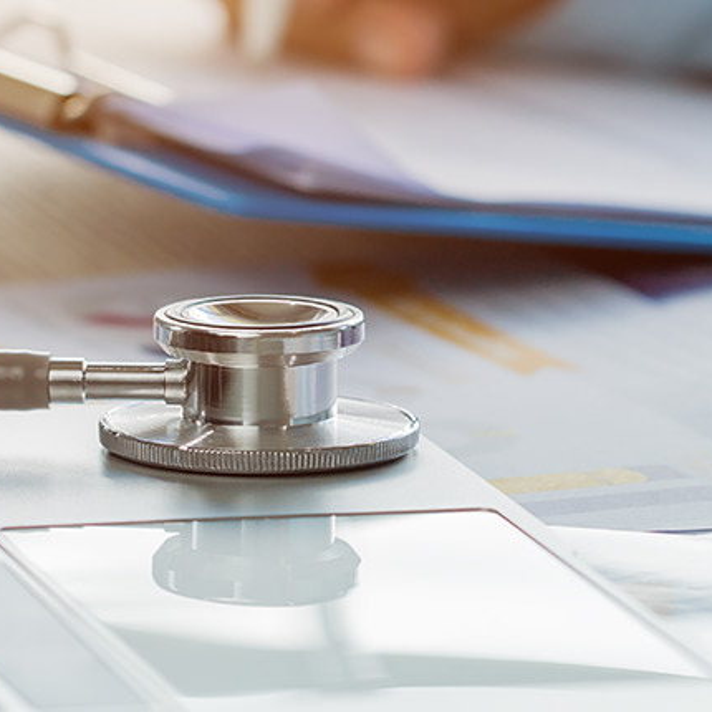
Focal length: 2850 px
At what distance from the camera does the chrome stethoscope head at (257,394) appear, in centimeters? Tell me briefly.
41.0 cm, roughly.
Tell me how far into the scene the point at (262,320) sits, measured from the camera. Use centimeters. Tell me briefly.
Approximately 41.5 cm.
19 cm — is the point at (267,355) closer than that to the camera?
no
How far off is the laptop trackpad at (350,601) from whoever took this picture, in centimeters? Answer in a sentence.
Its depth is about 36.1 cm.
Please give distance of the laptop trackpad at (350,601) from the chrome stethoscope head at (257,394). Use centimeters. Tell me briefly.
About 5.8 cm, straight-line.
